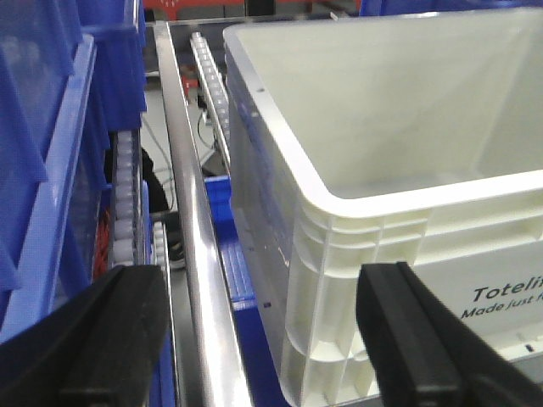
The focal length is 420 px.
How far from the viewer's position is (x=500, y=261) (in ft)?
0.927

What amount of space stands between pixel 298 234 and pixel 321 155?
0.966 feet

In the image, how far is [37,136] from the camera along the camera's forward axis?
13.10 inches

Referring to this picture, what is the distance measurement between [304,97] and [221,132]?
0.848 feet

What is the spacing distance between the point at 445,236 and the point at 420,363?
0.184 m

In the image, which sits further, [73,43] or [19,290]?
[73,43]

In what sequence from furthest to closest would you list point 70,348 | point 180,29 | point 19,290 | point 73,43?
point 180,29 → point 73,43 → point 19,290 → point 70,348

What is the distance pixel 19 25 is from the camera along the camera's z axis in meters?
0.321

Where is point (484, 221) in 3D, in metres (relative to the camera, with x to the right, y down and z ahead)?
(0.130, 0.021, 0.243)

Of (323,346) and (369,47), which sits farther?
(369,47)

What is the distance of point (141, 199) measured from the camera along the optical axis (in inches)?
22.86

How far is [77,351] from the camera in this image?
3.24 inches

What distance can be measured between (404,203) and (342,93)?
294 millimetres

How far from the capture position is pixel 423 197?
0.221 metres

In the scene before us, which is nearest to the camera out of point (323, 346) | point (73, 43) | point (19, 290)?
point (19, 290)

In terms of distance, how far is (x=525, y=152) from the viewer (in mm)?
538

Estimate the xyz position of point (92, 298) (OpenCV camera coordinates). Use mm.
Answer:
(-37, 25, 95)

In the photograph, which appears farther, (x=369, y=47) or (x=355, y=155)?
(x=355, y=155)

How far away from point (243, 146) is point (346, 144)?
173mm

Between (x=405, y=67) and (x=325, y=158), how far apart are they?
143 mm

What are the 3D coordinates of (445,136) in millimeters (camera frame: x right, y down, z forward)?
(251, -65, 565)

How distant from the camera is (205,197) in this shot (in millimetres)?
527

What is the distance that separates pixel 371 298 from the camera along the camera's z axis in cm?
10.2
